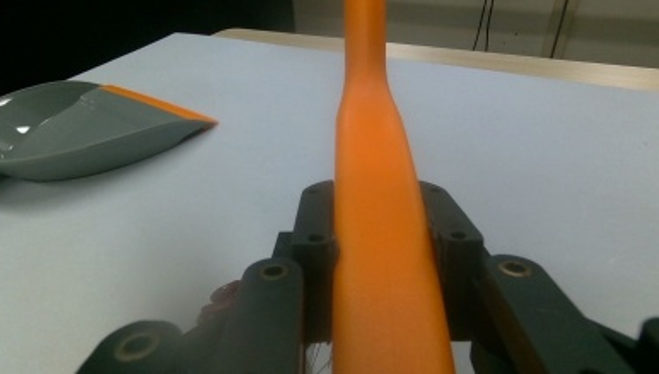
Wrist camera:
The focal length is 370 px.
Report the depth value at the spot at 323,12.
approx. 150.3 cm
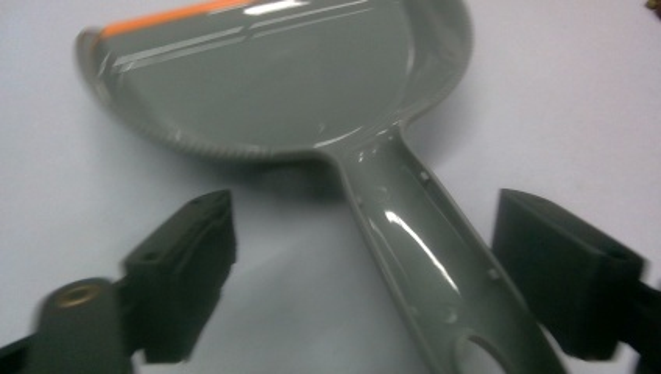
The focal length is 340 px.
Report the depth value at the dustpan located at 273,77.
approx. 17.3 cm
